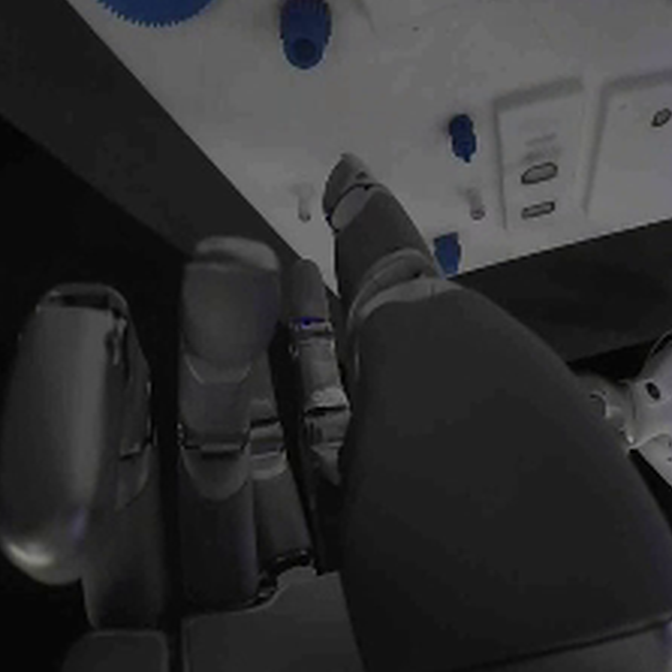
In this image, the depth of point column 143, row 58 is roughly 166 mm.
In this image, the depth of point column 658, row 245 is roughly 322 mm.
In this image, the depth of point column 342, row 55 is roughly 174 mm.
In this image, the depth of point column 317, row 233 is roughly 293 mm.
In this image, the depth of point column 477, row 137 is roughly 217 mm.
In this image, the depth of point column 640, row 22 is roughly 141 mm.
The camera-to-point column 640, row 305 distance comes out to 447 mm.
